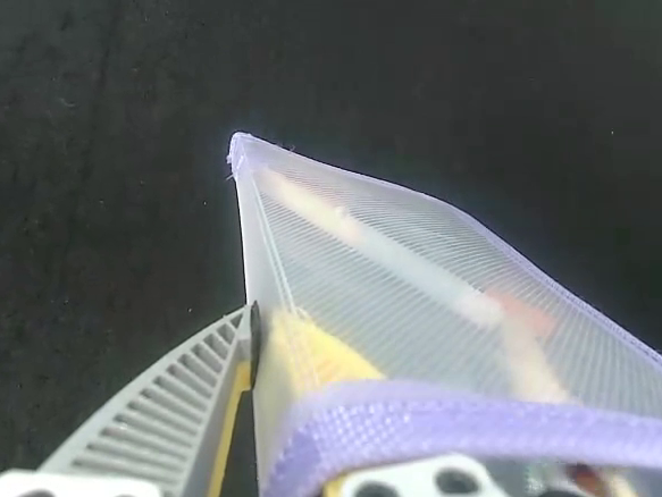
[INFO] pixel x=101, y=468 depth value: 0.078 metres
[INFO] distance camera to pixel x=271, y=142: 0.305 metres
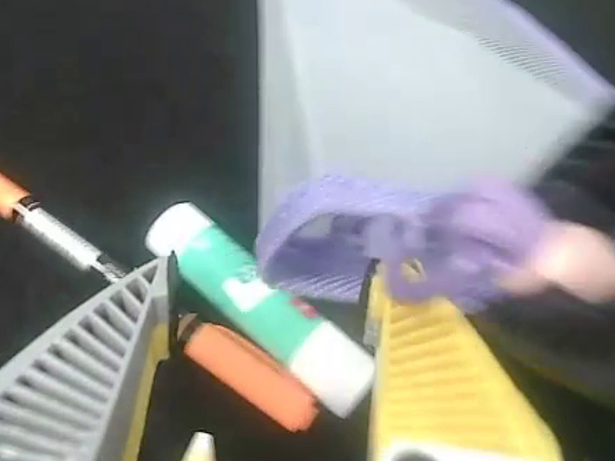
[INFO] the glue stick at pixel x=258, y=305 depth value: 0.204 metres
[INFO] distance camera to pixel x=104, y=144: 0.245 metres
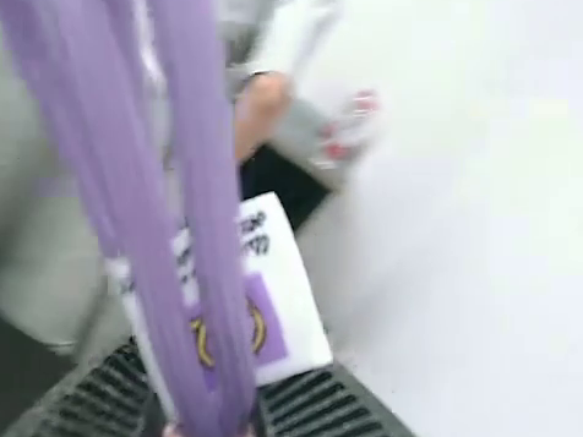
[INFO] pixel x=578, y=350 depth value: 0.775 metres
[INFO] distance camera to pixel x=500, y=23: 1.335 metres
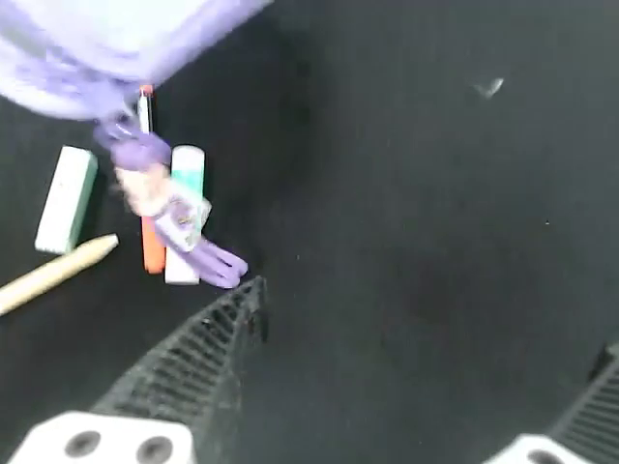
[INFO] pixel x=227, y=52 depth value: 0.299 metres
[INFO] distance camera to pixel x=18, y=118: 0.274 metres
